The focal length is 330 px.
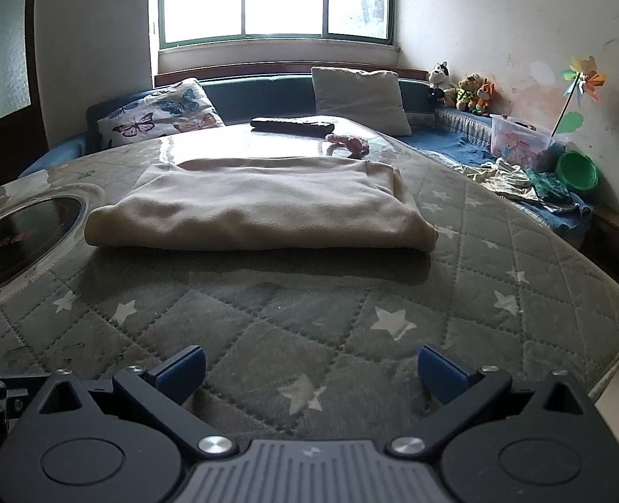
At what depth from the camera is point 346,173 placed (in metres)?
0.317

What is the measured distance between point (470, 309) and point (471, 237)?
0.321 feet

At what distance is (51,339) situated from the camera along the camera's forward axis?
0.159 m

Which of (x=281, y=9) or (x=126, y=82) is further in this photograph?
(x=281, y=9)

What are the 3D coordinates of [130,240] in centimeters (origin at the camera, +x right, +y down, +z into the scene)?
(-14.1, -1.0, 23.1)

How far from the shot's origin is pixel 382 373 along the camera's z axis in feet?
0.496

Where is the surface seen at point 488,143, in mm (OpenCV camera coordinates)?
(1063, -658, 1676)

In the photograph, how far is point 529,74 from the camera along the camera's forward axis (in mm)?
1429

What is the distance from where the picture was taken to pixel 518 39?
4.579ft

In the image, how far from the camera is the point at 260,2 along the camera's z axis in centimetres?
213.3

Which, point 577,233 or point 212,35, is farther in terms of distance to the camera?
point 212,35

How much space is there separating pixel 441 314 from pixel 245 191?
7.34 inches

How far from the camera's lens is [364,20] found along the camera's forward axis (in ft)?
8.029

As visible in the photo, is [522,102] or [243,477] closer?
[243,477]

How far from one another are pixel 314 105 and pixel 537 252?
190.4cm

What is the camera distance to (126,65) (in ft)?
4.982

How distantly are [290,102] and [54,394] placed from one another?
2.033 m

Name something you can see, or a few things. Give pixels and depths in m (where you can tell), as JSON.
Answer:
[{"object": "window", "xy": [276, 3]}, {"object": "plain cushion", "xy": [358, 96], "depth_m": 1.845}, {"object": "green bowl", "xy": [577, 169], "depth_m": 1.210}, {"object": "blue corner sofa", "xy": [263, 96], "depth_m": 1.794}, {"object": "remote control", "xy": [293, 124], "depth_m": 0.573}, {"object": "butterfly-print cushion", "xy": [161, 116], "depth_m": 1.434}]
